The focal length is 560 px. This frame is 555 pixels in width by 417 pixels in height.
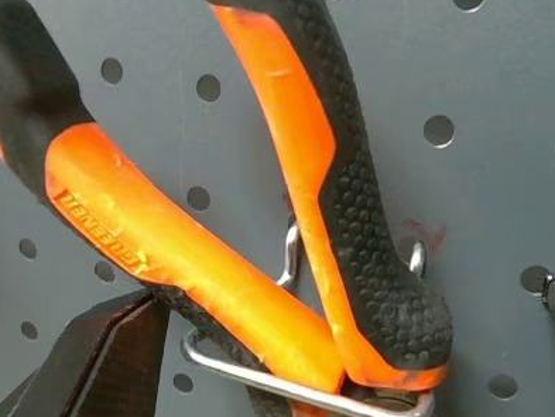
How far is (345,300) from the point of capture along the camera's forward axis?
0.07 m

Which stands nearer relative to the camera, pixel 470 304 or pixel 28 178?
pixel 28 178

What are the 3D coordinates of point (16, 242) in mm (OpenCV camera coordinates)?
(-67, 9, 146)

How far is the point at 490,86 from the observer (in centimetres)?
10.1

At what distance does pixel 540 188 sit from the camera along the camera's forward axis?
0.10 metres

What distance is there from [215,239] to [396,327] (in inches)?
1.28

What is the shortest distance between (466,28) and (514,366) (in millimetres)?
66

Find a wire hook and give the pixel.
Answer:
[348,406]

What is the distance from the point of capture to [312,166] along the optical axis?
0.230 ft

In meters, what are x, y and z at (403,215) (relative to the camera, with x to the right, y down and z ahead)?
(0.025, 0.002, 0.110)

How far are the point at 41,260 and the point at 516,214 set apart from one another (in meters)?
0.11

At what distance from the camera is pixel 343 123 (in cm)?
7.0

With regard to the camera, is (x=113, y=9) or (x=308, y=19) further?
(x=113, y=9)

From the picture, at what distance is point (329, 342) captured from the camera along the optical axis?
0.08m

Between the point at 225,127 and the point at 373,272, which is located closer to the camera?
the point at 373,272

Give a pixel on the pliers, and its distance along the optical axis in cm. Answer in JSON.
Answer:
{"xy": [308, 163], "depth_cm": 7.0}

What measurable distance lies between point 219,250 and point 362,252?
2.5cm

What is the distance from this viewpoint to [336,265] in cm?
7.4

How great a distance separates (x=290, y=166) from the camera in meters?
0.07
